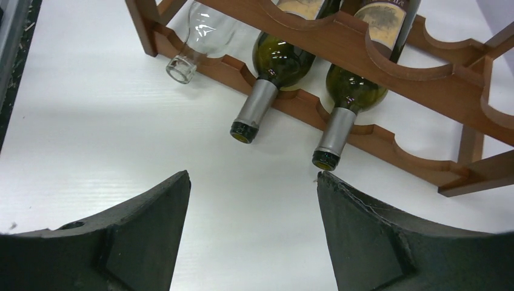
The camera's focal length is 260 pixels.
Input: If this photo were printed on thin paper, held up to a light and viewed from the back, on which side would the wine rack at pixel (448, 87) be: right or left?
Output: left
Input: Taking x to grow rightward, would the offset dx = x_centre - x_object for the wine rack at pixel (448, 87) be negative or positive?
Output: negative
